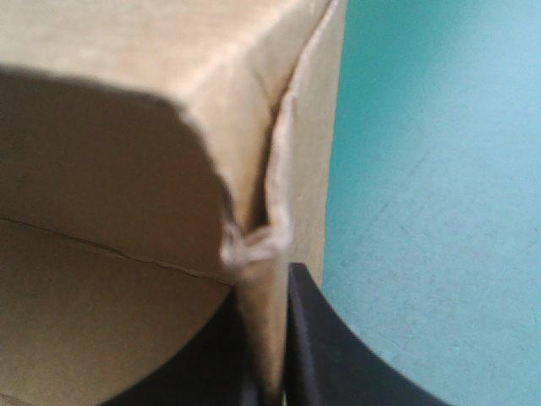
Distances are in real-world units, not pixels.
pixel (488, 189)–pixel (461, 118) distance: 6 centimeters
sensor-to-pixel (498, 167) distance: 28 centimeters
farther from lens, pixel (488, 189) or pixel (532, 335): Pixel (488, 189)
